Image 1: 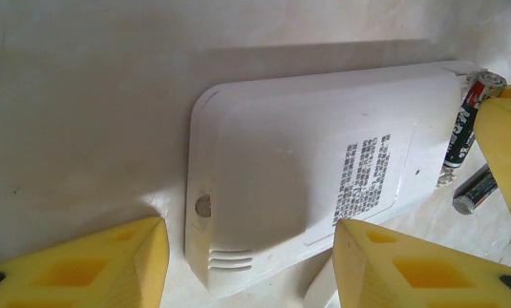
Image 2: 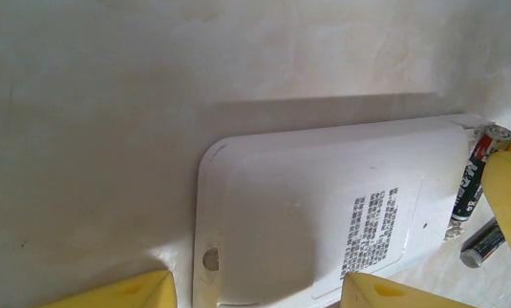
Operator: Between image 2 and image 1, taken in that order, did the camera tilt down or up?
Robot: down
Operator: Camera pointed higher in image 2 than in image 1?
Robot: yes
